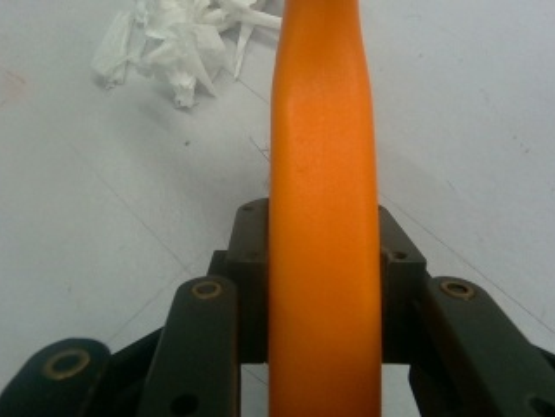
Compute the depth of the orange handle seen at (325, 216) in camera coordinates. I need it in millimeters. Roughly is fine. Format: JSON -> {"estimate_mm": 74}
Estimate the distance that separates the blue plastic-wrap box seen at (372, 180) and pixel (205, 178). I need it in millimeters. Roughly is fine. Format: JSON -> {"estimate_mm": null}
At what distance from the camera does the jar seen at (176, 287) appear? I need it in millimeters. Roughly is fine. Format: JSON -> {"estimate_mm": null}
